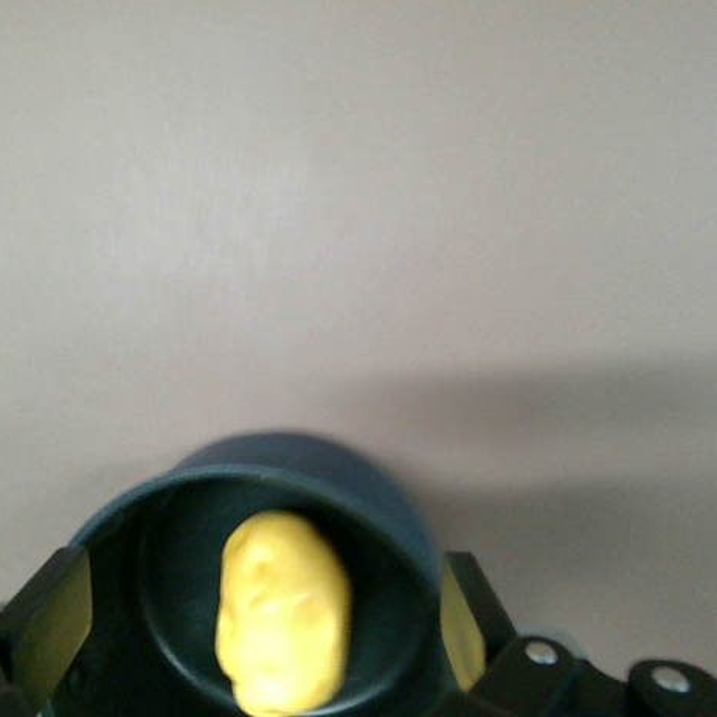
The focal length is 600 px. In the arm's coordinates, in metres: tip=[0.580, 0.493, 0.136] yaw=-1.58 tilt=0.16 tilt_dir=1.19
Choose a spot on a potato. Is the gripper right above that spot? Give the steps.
Potato: at (284, 615)
Going straight down, the gripper lands at: (310, 486)
Error right in the picture ≈ -0.011 m
Error up in the picture ≈ -0.054 m
Picture right, in the arm's axes = (cos(yaw), sin(yaw)) = (cos(-1.58), sin(-1.58)) = (-0.009, -1.000)
Picture up, in the arm's axes = (-sin(yaw), cos(yaw)) = (1.000, -0.009)
Move = error right × picture right + error up × picture up = -0.011 × (-0.009, -1.000) + (-0.054) × (1.000, -0.009) = (-0.054, 0.011) m
New position = tip + move = (0.580, 0.493) + (-0.054, 0.011) = (0.526, 0.504) m
Distance to move = √((-0.054)² + 0.011²) = 0.055 m
Lined up (within 0.02 m)? 0.055 ≥ 0.02, so no
